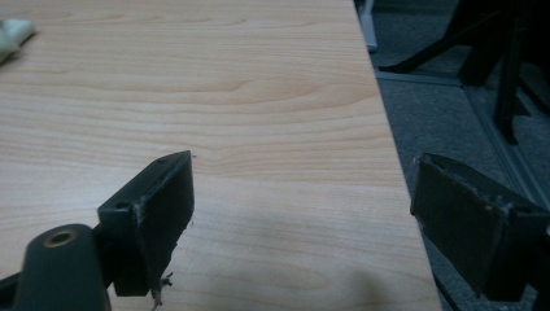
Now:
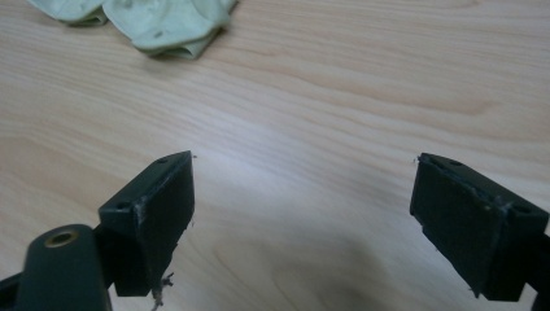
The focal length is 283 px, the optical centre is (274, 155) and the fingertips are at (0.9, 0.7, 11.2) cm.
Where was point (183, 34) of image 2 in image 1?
out of view
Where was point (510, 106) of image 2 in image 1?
[259, 81]
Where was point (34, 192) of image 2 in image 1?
out of view
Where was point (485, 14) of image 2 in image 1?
[250, 27]
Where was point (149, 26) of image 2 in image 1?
out of view
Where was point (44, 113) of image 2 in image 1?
out of view
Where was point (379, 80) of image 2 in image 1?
[162, 79]
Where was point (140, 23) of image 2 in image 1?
out of view
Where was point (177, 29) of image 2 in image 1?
out of view
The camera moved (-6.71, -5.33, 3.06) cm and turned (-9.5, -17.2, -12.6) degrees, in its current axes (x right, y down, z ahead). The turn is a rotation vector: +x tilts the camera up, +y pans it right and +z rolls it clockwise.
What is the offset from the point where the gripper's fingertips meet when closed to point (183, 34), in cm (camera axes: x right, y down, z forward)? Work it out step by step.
In image 1: out of view, so can't triangulate
Depth ≈ 18.6 cm
Right of the camera = (x - centre x) × depth / focal length = (183 - 274) × 18.6 / 283 = -6.0 cm
Down from the camera = (y - centre y) × depth / focal length = (34 - 155) × 18.6 / 283 = -8.0 cm
Offset = (right, down, depth) - fingertips = (-6.0, -8.0, 18.6) - (0.9, 0.7, 11.2) = (-6.9, -8.7, 7.4) cm
Between the fingers? no
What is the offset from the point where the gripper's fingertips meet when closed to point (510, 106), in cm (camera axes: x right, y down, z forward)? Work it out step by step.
In image 1: (259, 81)
Lens distortion: small
With the camera's turn undone = (259, 81) rotated by (9.5, 17.2, 12.6) degrees = (371, 32)
Parallax in x = 371 - 510 = -139 px
Pixels from centre = 371 - 274 = 97 px
Depth = (focal length × move right - pixels from centre × move ahead) / parallax = (283 × (-6.71) - 97 × 3.06) / (-139) = (-1898.93 - 296.82) / (-139) = -2195.75 / (-139) = 15.8 cm
Right of the camera = (x - centre x) × depth / focal length = (510 - 274) × 15.8 / 283 = 13.2 cm
Down from the camera = (y - centre y) × depth / focal length = (106 - 155) × 15.8 / 283 = -2.7 cm
Offset = (right, down, depth) - fingertips = (13.2, -2.7, 15.8) - (0.9, 0.7, 11.2) = (12.3, -3.4, 4.6) cm
Between the fingers? no
